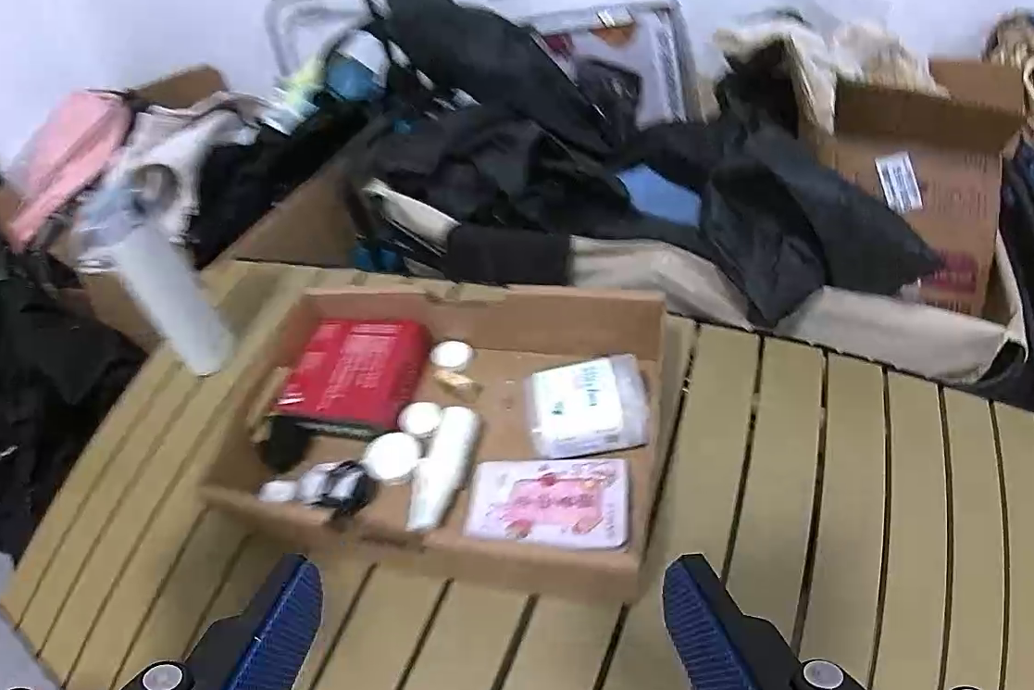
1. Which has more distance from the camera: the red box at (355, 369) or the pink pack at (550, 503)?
The red box.
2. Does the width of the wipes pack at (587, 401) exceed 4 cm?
Yes.
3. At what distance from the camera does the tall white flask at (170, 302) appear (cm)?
Approx. 48.4 cm.
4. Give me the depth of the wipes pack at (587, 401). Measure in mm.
Approx. 388 mm.
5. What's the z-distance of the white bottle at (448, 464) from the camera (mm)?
Approx. 406 mm.
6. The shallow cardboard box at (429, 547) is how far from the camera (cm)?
Approx. 33.0 cm.
